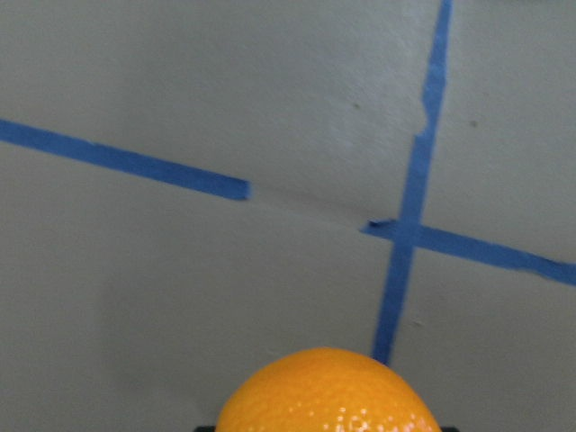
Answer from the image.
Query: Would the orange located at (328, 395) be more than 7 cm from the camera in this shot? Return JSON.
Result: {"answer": true}
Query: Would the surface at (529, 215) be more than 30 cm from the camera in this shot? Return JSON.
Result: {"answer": false}
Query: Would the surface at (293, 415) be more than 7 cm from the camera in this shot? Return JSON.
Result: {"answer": true}
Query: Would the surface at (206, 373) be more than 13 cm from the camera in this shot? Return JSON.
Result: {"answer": true}
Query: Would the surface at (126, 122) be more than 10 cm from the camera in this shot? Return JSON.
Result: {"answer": true}
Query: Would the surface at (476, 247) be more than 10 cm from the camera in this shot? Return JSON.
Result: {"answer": true}
